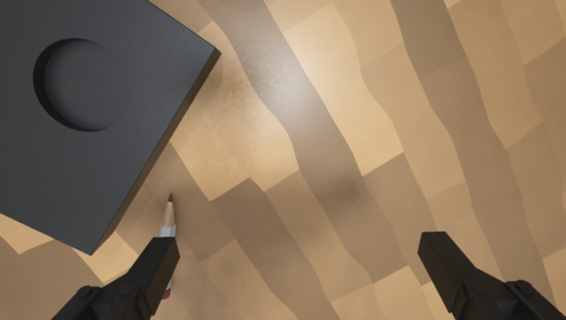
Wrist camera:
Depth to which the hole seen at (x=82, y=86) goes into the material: 0.9 centimetres
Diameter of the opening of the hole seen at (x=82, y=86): 5.1 centimetres
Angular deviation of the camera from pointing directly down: 15 deg
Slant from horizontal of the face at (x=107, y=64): 0 deg
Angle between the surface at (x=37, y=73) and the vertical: 0 deg
